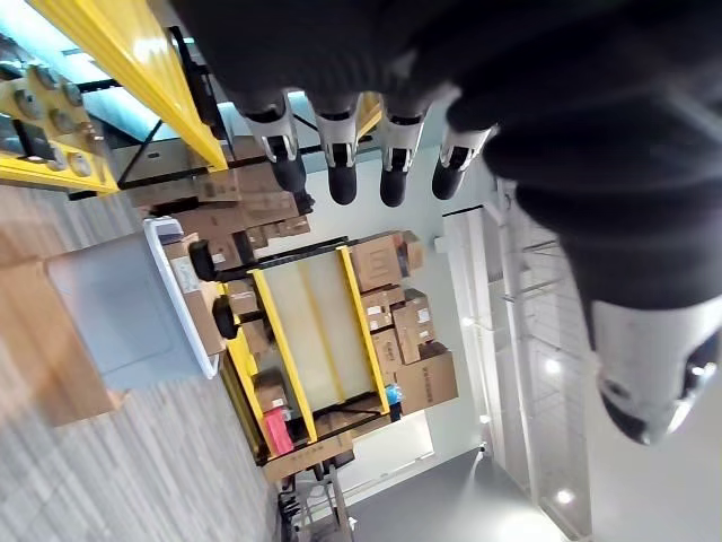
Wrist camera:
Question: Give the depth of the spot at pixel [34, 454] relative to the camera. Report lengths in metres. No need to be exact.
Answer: The image puts the spot at pixel [34, 454] at a depth of 0.90 metres.

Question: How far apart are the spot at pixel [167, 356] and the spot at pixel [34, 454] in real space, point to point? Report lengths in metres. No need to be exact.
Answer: The real-world distance between the spot at pixel [167, 356] and the spot at pixel [34, 454] is approximately 0.38 metres.

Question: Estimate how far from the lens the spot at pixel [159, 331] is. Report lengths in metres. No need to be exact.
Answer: In camera coordinates, the spot at pixel [159, 331] has a depth of 1.01 metres.

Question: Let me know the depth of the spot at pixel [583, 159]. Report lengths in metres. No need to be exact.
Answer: The scene depth at the spot at pixel [583, 159] is 0.07 metres.

